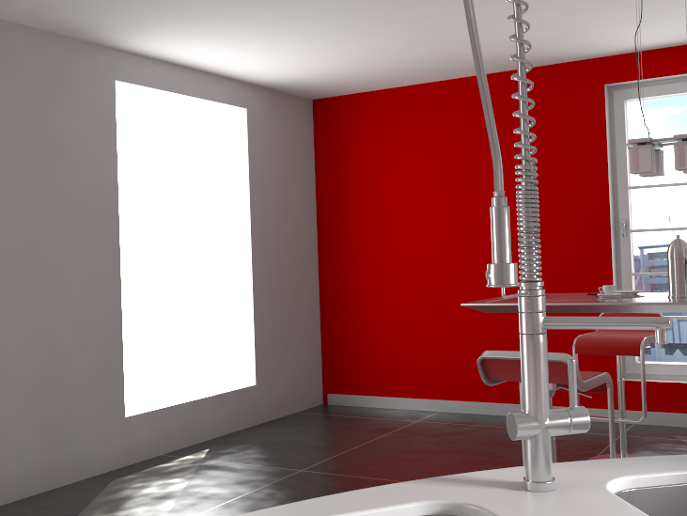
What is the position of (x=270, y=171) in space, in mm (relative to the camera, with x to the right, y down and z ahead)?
(-575, -683, 6604)

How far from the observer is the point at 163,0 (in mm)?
4331

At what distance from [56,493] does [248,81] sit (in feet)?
10.5

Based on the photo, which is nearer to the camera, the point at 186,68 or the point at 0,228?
the point at 0,228

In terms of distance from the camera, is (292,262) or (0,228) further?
(292,262)

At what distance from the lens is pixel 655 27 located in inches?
200

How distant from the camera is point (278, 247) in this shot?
21.9 ft

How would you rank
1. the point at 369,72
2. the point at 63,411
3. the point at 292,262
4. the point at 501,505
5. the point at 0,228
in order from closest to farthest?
the point at 501,505 → the point at 0,228 → the point at 63,411 → the point at 369,72 → the point at 292,262

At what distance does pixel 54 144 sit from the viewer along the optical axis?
488 cm

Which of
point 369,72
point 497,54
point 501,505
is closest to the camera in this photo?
point 501,505

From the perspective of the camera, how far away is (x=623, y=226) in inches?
229

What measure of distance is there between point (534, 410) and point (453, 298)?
17.3 feet

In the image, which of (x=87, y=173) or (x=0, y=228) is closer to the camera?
(x=0, y=228)

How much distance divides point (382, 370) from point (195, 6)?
3.47 m

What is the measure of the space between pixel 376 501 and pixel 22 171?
399 centimetres

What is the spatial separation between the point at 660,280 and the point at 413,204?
198 cm

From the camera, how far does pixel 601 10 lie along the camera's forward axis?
468 cm

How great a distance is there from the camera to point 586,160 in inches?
232

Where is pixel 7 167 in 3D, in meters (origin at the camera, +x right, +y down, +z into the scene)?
(-1.82, -0.49, 4.61)

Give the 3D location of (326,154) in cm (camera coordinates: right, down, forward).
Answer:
(-14, -88, 707)

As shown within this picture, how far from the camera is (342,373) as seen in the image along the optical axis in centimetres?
703

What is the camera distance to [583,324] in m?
1.21

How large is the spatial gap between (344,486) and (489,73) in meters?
3.34
